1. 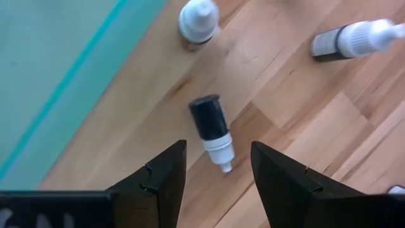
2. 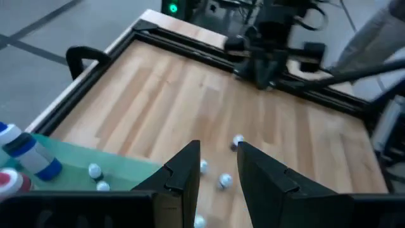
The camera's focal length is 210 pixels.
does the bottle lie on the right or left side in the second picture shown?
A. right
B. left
B
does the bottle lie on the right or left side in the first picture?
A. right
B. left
A
